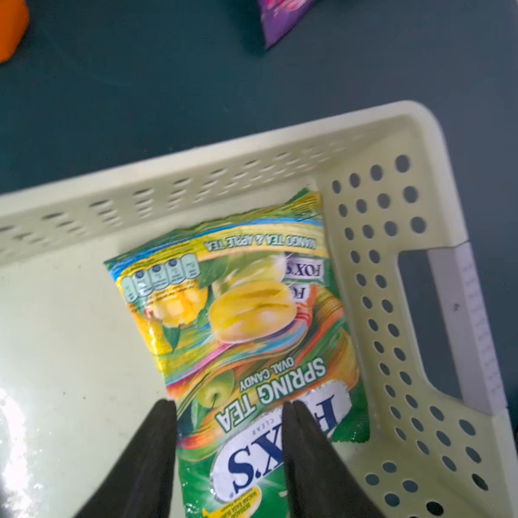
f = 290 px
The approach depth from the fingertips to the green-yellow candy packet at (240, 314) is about 71 millimeters.
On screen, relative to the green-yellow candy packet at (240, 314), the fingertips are lower.
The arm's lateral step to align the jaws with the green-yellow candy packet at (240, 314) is 8 millimeters to the right.
